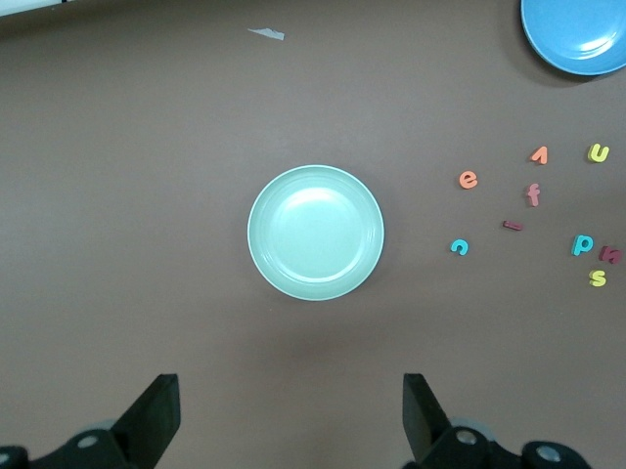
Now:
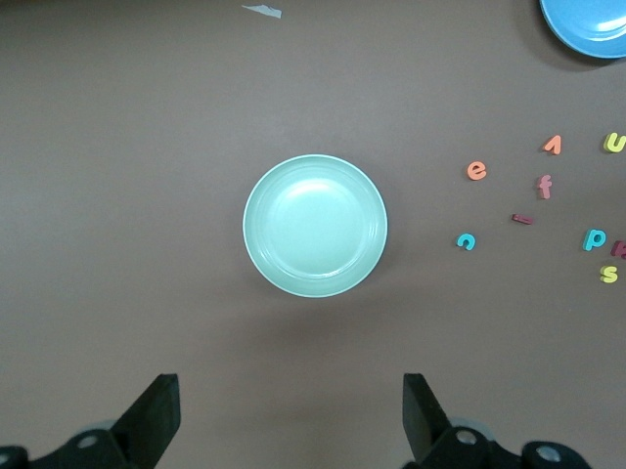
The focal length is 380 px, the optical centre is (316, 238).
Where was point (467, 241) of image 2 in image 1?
[460, 247]
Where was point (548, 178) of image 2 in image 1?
[536, 186]
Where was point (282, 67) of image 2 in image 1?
[284, 85]
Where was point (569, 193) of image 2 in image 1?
[557, 201]
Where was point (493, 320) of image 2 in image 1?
[487, 323]
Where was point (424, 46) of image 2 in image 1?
[416, 65]
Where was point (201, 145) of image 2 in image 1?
[208, 156]
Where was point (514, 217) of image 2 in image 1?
[505, 223]
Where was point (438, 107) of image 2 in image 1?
[431, 121]
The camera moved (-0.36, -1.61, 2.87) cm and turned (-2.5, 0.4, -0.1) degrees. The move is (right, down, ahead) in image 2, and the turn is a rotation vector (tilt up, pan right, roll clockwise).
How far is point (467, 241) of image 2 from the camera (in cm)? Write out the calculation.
Match in image 1: (460, 247)
Lens distortion: small
With the camera's turn undone = (460, 247) rotated by (2.5, -0.4, 0.1) degrees = (457, 231)
Disparity in x = 457 - 467 = -10 px
Pixels from centre = 457 - 316 = 141 px
Depth = (focal length × move right - pixels from centre × move ahead) / disparity = (380 × (-0.36) - 141 × 2.87) / (-10) = (-136.8 - 404.67) / (-10) = -541.47 / (-10) = 54.1 cm
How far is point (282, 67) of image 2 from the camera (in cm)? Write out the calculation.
Match in image 1: (284, 85)
Lens distortion: small
With the camera's turn undone = (284, 85) rotated by (2.5, -0.4, 0.1) degrees = (281, 65)
Disparity in y = 65 - 67 = -2 px, too small to triangulate
Depth ≈ 51.5 cm
